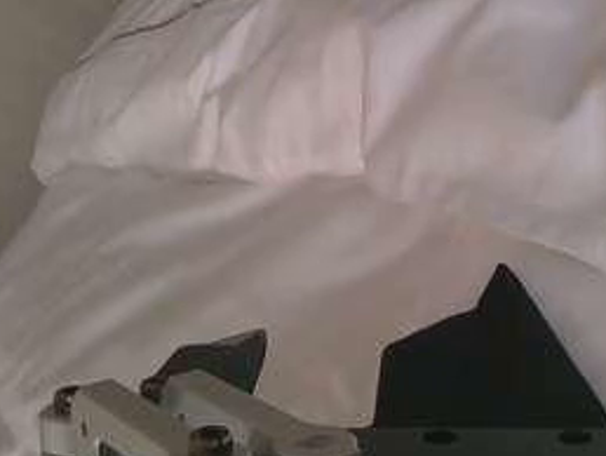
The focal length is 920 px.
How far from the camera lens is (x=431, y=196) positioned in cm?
39.3

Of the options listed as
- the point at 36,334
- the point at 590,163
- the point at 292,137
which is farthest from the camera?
the point at 36,334

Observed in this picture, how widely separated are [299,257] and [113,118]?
530 mm

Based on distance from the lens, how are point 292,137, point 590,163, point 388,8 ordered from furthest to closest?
point 292,137, point 388,8, point 590,163

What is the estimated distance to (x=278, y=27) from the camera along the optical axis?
0.616m

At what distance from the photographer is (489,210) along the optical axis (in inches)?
13.88

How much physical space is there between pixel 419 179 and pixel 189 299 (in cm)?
30.7

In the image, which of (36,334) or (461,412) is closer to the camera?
(461,412)

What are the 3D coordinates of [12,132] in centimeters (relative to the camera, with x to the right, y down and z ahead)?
(-100.6, -34.3, 340.0)

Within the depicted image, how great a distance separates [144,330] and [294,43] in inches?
10.60

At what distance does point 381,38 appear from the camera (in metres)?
0.430

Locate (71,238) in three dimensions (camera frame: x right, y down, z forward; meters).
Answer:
(-0.247, 0.009, 1.054)

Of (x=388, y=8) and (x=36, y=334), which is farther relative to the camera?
(x=36, y=334)

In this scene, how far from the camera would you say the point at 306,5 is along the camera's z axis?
55.8 cm

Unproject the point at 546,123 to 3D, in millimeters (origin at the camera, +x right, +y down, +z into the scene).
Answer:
(88, -38, 324)

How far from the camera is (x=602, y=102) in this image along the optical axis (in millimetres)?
300

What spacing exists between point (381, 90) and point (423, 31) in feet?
0.143

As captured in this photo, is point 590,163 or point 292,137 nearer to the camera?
point 590,163

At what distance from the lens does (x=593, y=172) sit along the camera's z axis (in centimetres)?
30.1

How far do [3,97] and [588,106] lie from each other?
330.9 centimetres

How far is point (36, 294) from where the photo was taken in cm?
103.4

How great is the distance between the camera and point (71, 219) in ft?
3.864

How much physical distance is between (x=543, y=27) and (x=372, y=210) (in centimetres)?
21.2
